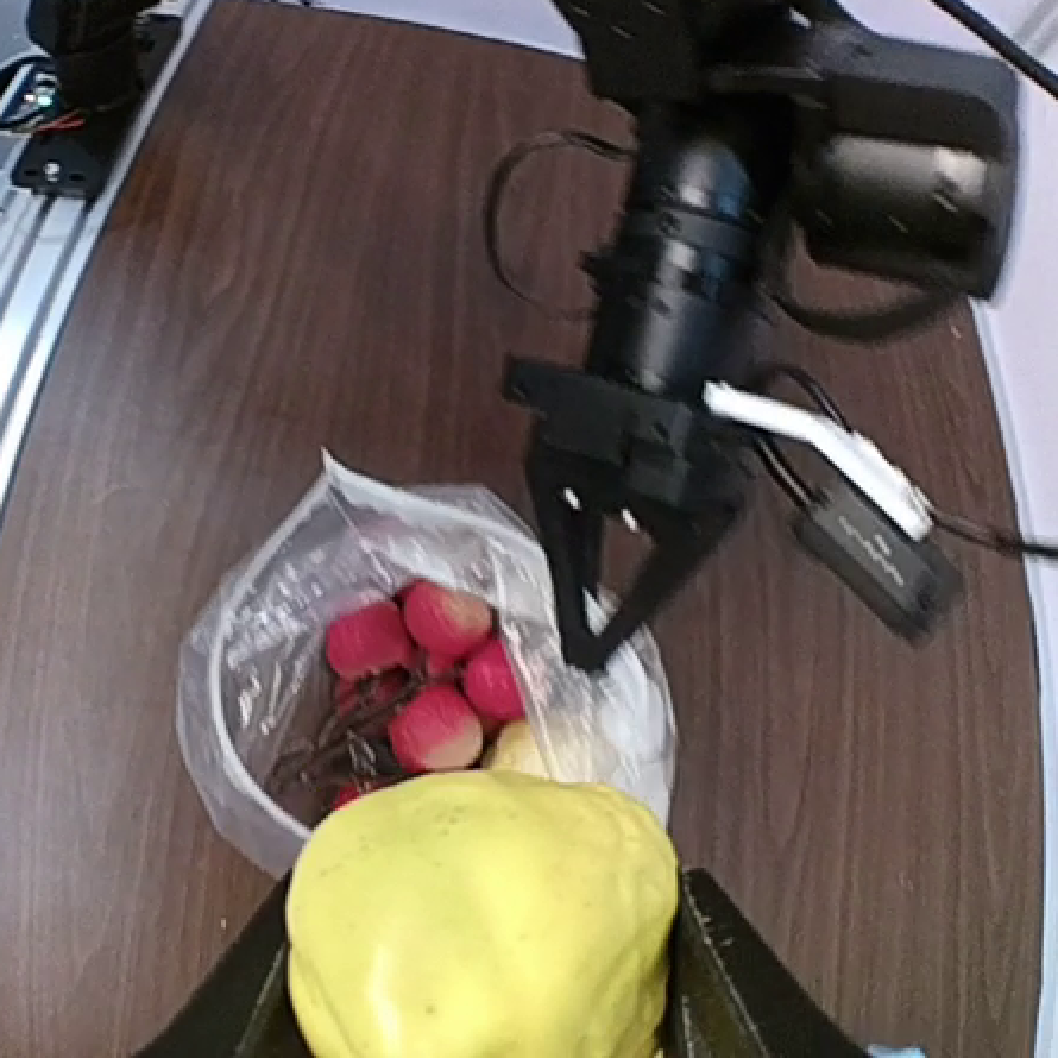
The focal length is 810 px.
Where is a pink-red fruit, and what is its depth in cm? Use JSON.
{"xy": [433, 735], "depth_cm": 33.7}
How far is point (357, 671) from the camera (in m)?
0.35
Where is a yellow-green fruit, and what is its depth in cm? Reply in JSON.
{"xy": [481, 914], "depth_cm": 6.7}
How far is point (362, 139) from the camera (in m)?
0.54
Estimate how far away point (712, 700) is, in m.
0.44
